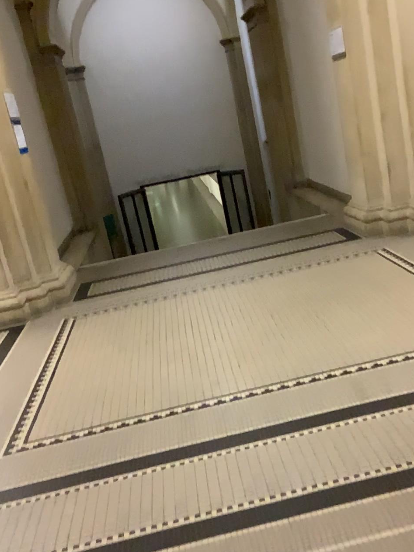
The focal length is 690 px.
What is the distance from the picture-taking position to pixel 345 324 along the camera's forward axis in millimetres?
4068

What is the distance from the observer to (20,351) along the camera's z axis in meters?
4.93

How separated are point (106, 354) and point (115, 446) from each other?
1.32 m

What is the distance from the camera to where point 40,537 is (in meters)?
2.57

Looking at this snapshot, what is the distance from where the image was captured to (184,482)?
2.73 m

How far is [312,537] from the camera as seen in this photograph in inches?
86.5

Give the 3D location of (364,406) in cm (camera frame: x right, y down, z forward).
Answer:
(70, 58, 302)

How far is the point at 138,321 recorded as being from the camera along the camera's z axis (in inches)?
198

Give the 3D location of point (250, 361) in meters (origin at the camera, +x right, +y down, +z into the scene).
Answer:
(0.24, 0.48, 3.84)

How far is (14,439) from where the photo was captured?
350 cm

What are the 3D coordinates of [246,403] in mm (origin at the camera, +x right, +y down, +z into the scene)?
(193, 618, 3330)

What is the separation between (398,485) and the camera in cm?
236

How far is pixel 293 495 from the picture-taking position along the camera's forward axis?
2.46 metres
